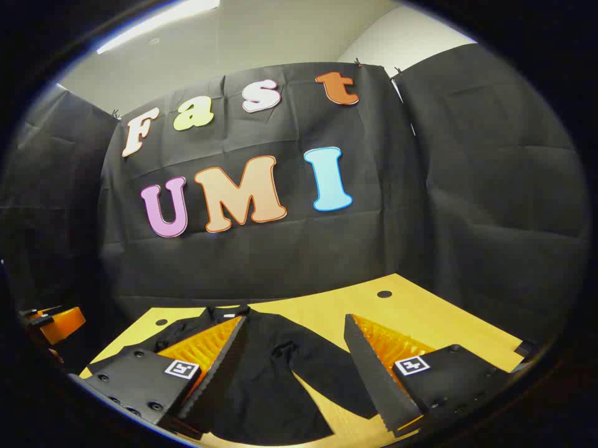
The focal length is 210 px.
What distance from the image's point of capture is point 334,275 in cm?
84.1

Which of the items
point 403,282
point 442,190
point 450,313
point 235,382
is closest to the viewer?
point 235,382

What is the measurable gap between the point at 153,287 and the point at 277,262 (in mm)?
683

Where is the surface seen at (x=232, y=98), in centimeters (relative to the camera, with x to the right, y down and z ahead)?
(-31.6, -72.7, 81.2)

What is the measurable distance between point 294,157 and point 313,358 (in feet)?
2.66

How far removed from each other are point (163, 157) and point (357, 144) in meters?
0.92

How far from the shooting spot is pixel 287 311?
62.2 cm

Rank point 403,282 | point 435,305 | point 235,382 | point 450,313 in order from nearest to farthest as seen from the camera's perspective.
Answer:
1. point 235,382
2. point 450,313
3. point 435,305
4. point 403,282

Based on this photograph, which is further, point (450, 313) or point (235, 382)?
point (450, 313)

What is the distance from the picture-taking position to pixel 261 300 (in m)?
0.85

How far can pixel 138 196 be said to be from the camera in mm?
809

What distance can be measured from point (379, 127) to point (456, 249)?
2.370 ft

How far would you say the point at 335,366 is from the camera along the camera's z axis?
0.33 meters

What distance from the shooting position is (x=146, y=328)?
490 millimetres

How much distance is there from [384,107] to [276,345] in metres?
1.19

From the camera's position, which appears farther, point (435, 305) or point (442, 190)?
point (442, 190)

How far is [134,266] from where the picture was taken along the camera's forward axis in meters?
0.80

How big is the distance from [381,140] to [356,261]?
2.063 feet

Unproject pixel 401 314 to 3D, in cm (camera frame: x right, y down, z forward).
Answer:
(29.7, 28.2, 47.9)

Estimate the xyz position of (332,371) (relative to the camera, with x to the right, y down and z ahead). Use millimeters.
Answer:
(75, 340, 315)

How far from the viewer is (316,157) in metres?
0.83

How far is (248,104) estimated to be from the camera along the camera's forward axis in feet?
2.69

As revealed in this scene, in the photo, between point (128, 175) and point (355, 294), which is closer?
point (355, 294)
